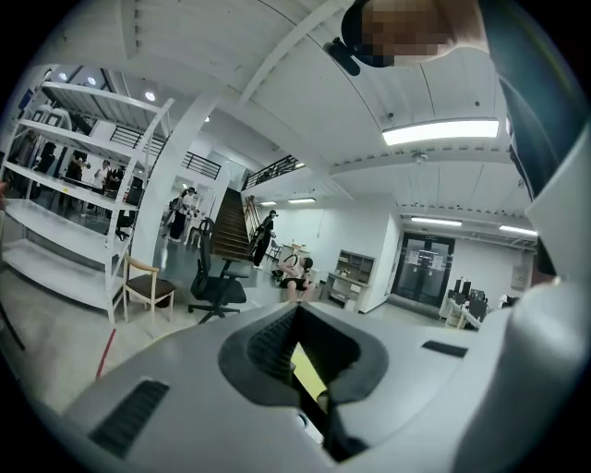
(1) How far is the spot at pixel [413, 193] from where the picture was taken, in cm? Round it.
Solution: 237
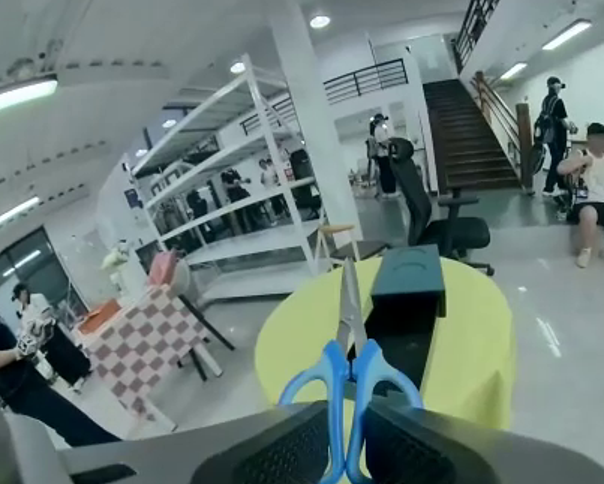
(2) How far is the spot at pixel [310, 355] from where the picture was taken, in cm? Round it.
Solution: 41
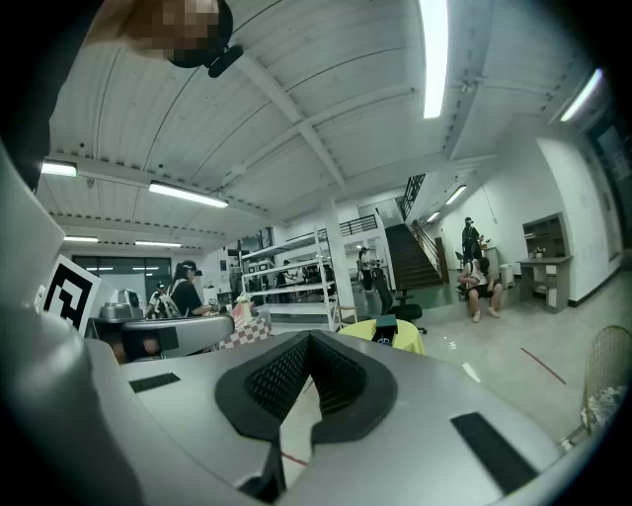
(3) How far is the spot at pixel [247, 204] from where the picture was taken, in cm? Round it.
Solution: 277
